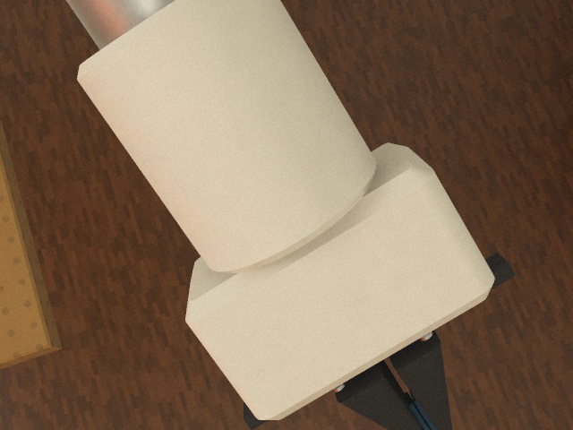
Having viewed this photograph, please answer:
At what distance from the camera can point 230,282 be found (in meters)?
0.240

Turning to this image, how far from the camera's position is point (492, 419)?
130.6 cm

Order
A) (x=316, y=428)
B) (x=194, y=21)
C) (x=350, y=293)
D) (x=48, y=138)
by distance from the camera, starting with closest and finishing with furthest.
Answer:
(x=194, y=21), (x=350, y=293), (x=316, y=428), (x=48, y=138)

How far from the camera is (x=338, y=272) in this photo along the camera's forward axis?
23.7cm

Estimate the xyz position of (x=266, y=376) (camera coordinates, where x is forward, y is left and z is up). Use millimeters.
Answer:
(245, 7, -52)

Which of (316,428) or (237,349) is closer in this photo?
(237,349)

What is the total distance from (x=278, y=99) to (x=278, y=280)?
0.186 feet

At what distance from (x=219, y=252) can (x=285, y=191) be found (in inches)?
1.20

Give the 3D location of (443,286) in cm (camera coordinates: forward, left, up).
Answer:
(24.1, -5.0, -2.3)

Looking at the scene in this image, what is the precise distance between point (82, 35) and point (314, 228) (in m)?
1.359

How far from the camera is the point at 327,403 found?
1.313 m

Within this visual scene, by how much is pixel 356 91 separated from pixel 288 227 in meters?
1.251

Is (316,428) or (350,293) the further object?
(316,428)

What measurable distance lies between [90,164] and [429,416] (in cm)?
122.7

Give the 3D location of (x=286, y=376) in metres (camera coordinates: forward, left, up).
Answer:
(0.246, 0.000, -0.052)

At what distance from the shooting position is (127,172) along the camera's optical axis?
1.410m

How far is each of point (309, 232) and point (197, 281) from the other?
0.052 metres

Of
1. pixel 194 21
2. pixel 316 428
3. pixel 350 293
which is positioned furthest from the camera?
pixel 316 428

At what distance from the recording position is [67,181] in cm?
140.6

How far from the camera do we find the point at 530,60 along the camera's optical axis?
145.8 centimetres

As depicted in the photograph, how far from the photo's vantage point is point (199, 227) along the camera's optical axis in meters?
0.232

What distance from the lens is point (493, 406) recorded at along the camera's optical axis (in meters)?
1.311
